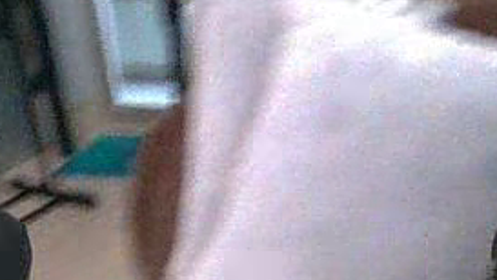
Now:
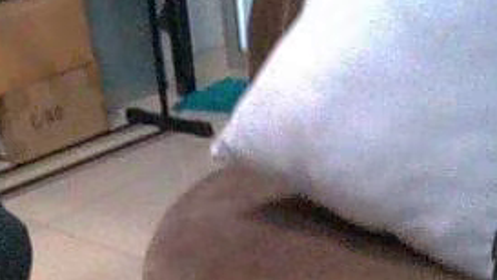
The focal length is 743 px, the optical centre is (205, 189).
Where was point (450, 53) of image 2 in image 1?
out of view
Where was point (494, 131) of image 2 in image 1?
out of view
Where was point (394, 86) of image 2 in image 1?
out of view
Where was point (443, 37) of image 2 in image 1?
out of view
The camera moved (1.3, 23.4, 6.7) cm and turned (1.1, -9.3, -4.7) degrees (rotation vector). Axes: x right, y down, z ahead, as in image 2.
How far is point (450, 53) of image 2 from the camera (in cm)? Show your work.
Match in image 1: out of view, so can't triangulate
Estimated depth ≈ 47.9 cm
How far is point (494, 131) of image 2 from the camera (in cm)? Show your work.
Match in image 1: out of view, so can't triangulate
Estimated depth ≈ 46.8 cm
